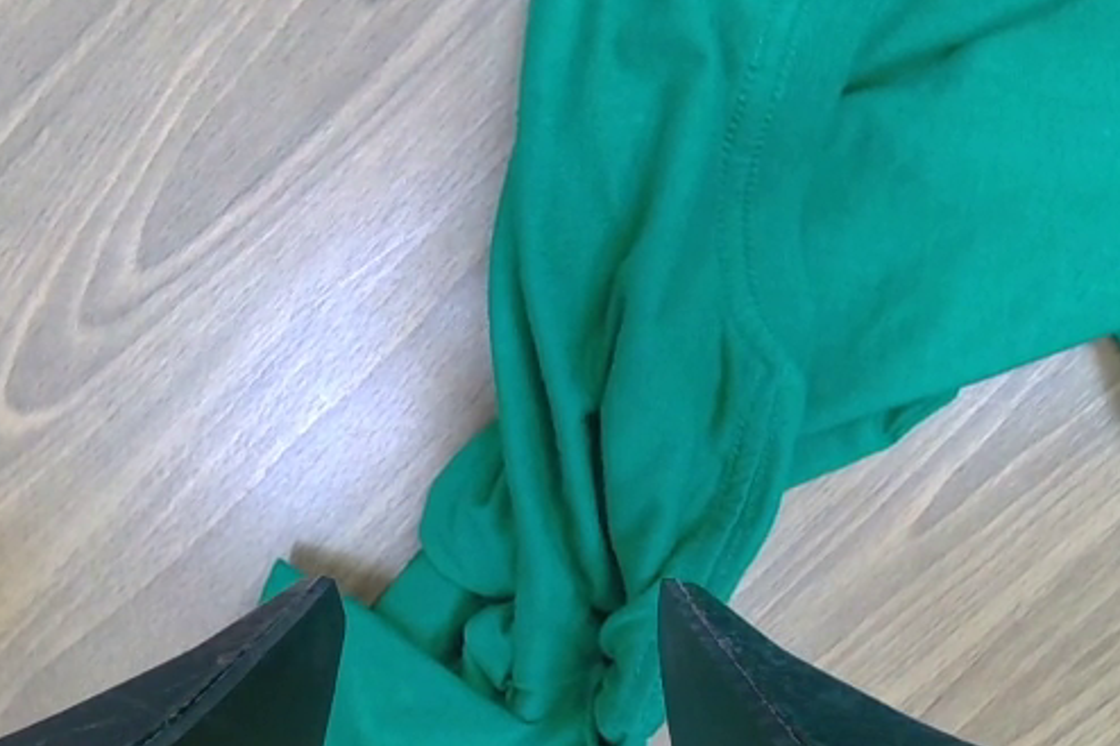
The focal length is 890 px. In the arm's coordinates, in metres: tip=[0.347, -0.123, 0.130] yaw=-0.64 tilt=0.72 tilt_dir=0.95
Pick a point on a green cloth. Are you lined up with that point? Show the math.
Green cloth: pixel (830, 182)
Going straight down, the gripper lands at: (515, 510)
Gap right in the picture ≈ 0.084 m
Gap up in the picture ≈ 0.084 m
Picture right, in the arm's axes = (cos(yaw), sin(yaw)) = (cos(-0.64), sin(-0.64)) = (0.802, -0.597)
Picture up, in the arm's axes = (-sin(yaw), cos(yaw)) = (0.597, 0.802)
Move = gap right × picture right + gap up × picture up = 0.084 × (0.802, -0.597) + 0.084 × (0.597, 0.802) = (0.118, 0.017) m
Goal = tip + move = (0.347, -0.123) + (0.118, 0.017) = (0.465, -0.106) m
Distance to move = √(0.118² + 0.017²) = 0.119 m
Lined up (within 0.02 m)? 0.119 ≥ 0.02, so no
